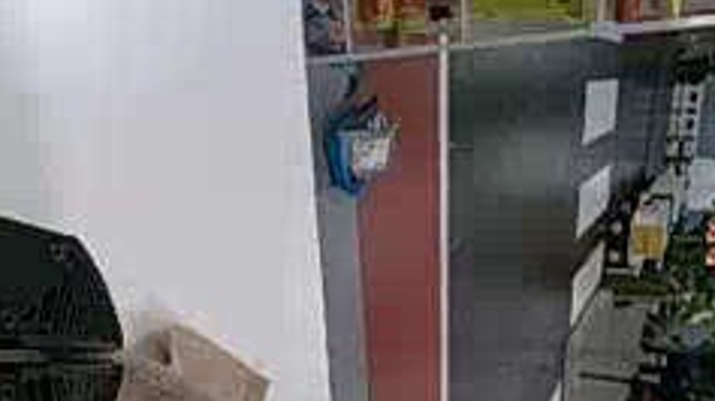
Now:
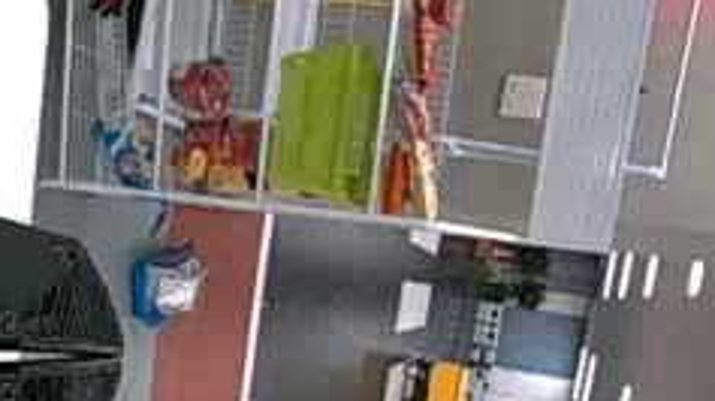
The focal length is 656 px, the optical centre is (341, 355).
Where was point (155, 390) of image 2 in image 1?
[362, 256]
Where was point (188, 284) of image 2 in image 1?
[380, 143]
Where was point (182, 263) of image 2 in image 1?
[370, 122]
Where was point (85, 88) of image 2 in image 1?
out of view
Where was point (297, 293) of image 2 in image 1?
[479, 125]
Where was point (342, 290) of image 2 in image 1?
[524, 110]
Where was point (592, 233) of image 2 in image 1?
out of view
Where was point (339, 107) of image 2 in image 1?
out of view
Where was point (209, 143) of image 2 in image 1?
out of view
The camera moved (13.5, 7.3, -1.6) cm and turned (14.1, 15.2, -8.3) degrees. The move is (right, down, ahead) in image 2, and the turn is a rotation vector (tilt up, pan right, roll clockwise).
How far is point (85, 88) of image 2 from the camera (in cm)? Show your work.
Same point in image 1: out of view, so can't triangulate
Depth ~ 173.8 cm
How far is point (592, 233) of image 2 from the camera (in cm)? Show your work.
Same point in image 1: out of view, so can't triangulate
Depth ~ 157.3 cm
